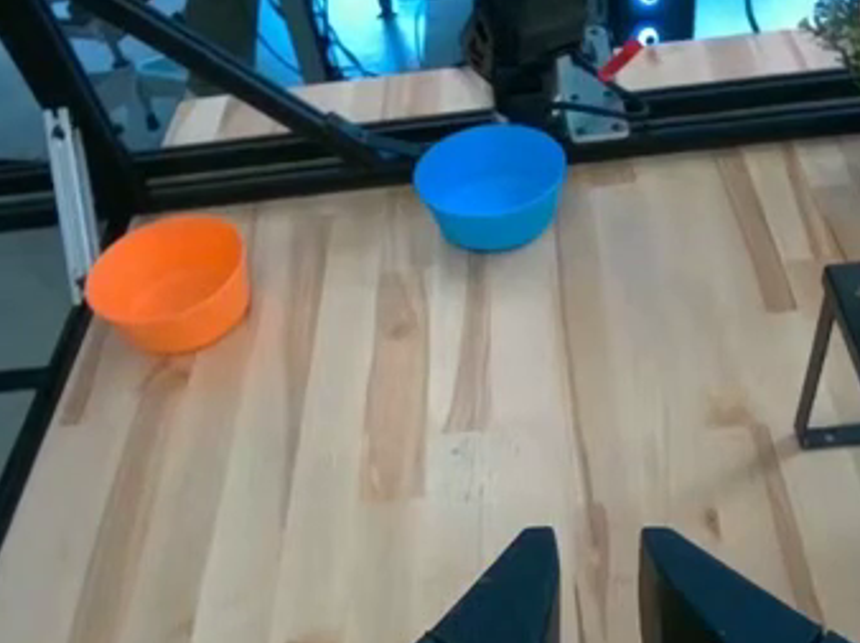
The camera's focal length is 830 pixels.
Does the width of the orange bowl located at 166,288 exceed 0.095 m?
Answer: yes
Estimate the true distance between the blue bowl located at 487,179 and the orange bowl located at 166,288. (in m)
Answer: 0.270
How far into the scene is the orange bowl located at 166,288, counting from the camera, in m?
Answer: 0.644
